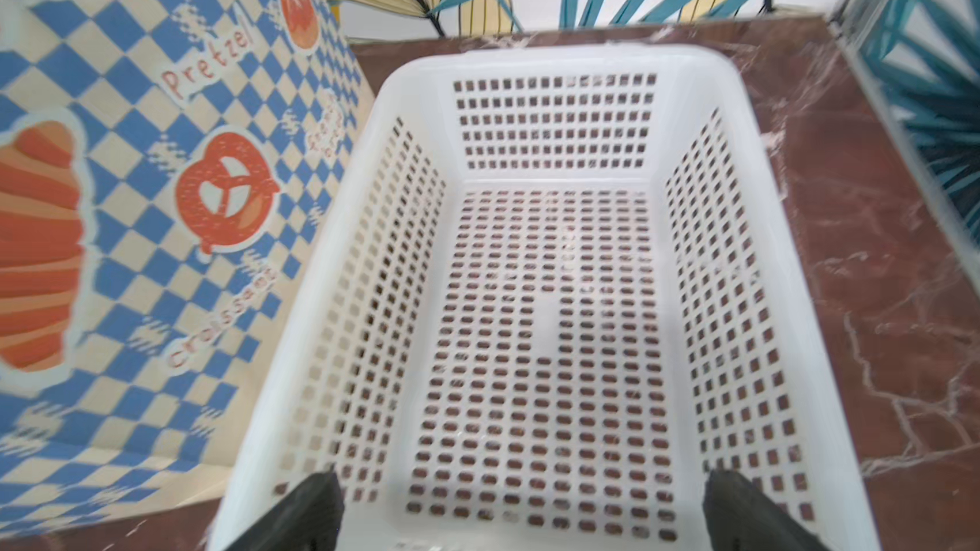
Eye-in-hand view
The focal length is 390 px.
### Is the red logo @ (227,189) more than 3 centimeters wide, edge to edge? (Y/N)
Y.

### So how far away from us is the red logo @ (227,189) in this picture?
0.196 meters.

